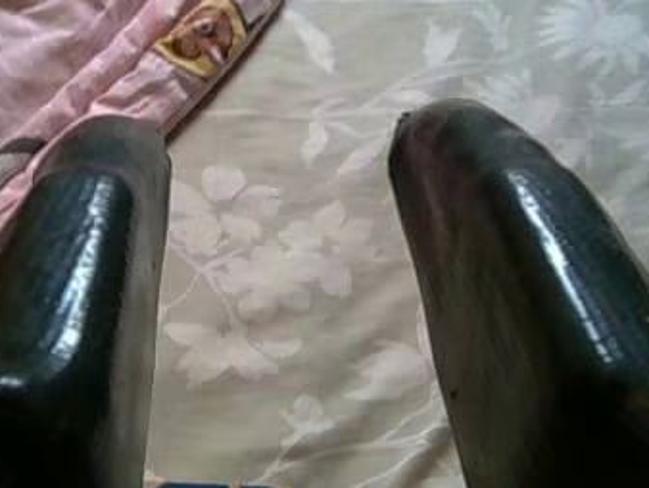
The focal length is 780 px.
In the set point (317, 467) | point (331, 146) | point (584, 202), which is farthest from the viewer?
point (331, 146)

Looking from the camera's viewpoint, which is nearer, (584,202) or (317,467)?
(584,202)

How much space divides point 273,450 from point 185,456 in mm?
44

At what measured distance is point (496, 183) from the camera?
0.244 ft

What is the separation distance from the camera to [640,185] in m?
0.486

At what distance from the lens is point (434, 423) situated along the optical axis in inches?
15.62

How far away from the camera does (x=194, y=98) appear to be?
515 mm

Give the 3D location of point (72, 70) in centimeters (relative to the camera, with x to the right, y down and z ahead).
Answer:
(-17.0, -11.6, 50.3)

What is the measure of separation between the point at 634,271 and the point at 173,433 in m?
0.348

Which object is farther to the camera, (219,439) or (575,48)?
(575,48)

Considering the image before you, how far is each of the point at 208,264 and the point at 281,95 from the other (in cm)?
14.7

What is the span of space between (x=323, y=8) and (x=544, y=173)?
54.0 centimetres

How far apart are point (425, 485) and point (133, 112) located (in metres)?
0.284

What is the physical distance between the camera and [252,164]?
1.621 ft

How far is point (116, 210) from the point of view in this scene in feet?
0.234

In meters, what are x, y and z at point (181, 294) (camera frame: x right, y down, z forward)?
(-0.082, 0.030, 0.436)

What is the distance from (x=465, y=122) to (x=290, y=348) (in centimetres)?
34.0

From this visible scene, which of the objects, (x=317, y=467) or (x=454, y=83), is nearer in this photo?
(x=317, y=467)

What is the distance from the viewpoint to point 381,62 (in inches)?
21.68

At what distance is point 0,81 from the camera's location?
1.589 ft

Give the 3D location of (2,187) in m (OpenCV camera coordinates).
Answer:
(-0.194, -0.033, 0.450)

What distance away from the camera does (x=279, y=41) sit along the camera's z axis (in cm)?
56.5

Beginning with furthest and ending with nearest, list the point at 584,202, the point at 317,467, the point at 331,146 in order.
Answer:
the point at 331,146
the point at 317,467
the point at 584,202
